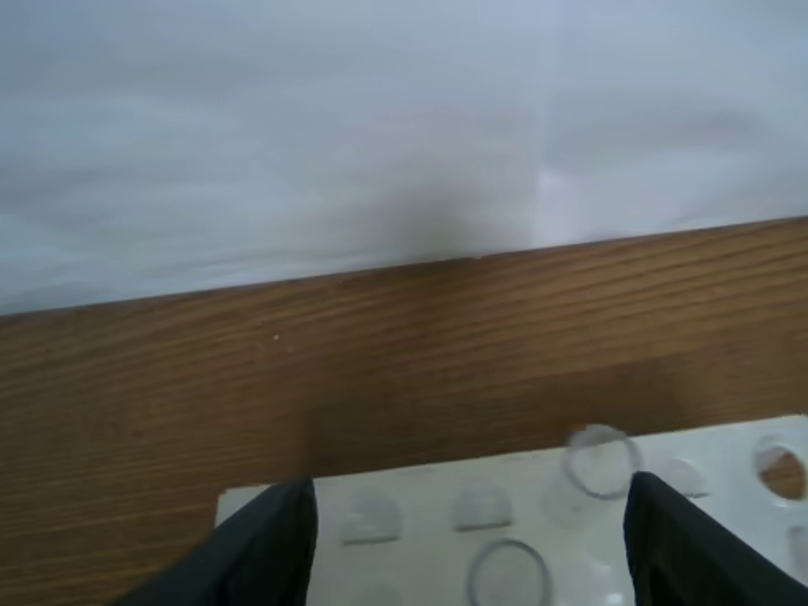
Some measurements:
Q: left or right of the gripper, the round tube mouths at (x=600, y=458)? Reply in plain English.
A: Aligning the TCP with the round tube mouths at (x=600, y=458) requires a shift to the right.
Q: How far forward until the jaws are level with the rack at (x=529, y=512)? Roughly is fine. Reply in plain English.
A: The forward offset of the rack at (x=529, y=512) from the gripper's fingertips along the gripper's axis is 4 centimetres.
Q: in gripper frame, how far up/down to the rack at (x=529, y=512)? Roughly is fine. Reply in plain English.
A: The TCP, moving up or down in the end effector's frame to center on the rack at (x=529, y=512), needs to go 5 centimetres down.
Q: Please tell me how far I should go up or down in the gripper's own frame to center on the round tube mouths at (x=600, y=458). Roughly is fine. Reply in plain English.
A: The up/down move of the end effector in its own frame that lines it up with the round tube mouths at (x=600, y=458) is 4 centimetres down.
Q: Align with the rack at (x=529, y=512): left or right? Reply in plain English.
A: In the photo, the rack at (x=529, y=512) is found to the right of the gripper.
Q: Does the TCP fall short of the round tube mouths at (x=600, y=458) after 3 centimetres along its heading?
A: yes
